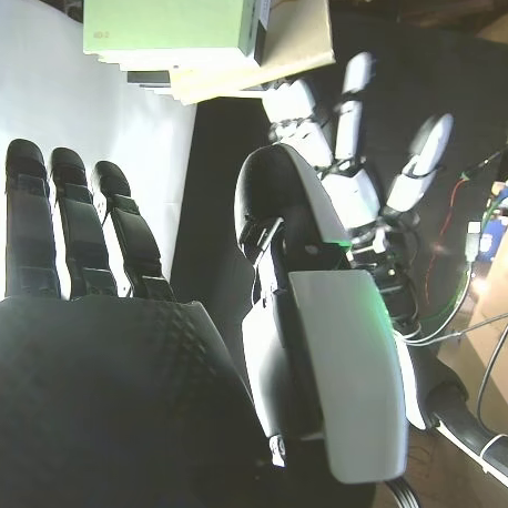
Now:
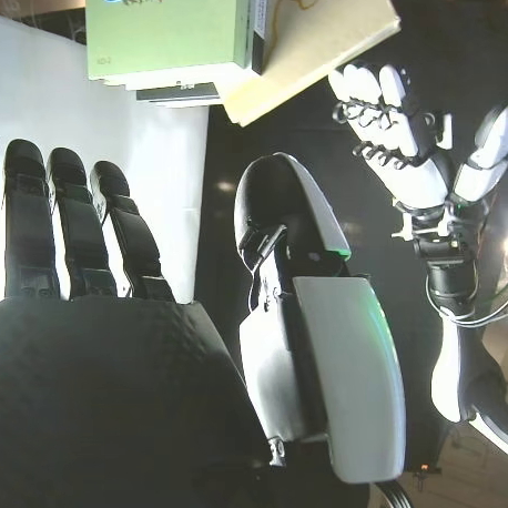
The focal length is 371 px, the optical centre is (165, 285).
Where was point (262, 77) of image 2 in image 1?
[260, 67]
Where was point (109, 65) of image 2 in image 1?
[106, 40]
